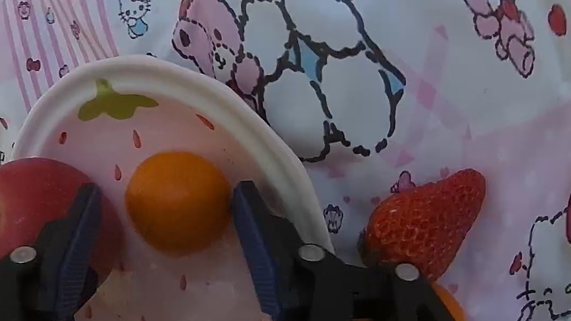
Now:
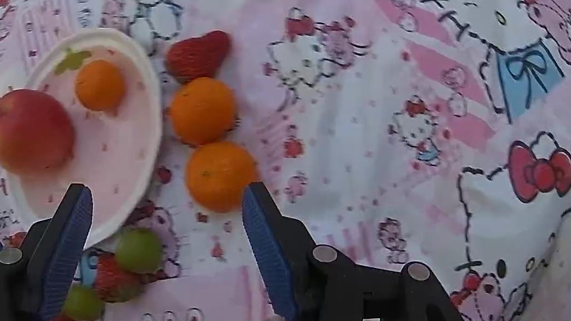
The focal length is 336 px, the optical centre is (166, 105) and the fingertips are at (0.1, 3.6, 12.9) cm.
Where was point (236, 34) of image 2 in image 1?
[502, 187]
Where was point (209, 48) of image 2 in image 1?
[449, 214]
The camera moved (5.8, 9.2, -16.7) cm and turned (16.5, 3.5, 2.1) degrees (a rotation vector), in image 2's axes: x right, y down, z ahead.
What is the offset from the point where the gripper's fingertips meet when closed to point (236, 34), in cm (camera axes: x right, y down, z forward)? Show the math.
Match in image 1: (502, 187)
Lens distortion: too large to triangulate
Depth: about 23.0 cm
Right of the camera: about 4.9 cm
Down from the camera: about -5.1 cm
Offset = (right, down, depth) - fingertips = (4.9, -5.1, 23.0) - (0.1, 3.6, 12.9) = (4.8, -8.7, 10.1) cm
Between the fingers? no
